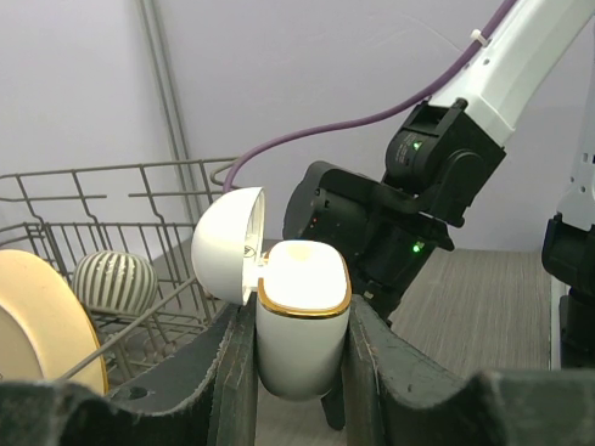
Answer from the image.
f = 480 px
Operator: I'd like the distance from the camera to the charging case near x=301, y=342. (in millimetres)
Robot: The depth is 110 mm.
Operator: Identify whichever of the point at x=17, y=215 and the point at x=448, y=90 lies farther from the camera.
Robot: The more distant is the point at x=17, y=215.
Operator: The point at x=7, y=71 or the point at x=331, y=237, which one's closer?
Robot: The point at x=331, y=237 is the nearer one.
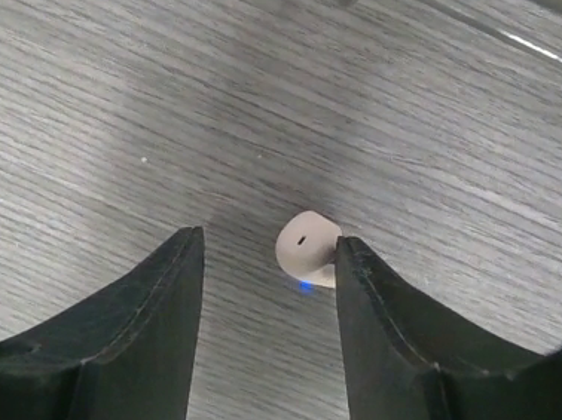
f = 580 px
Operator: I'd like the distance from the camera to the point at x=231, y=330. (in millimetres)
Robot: The depth is 162 mm.
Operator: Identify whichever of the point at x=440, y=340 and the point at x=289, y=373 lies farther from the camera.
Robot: The more distant is the point at x=289, y=373.
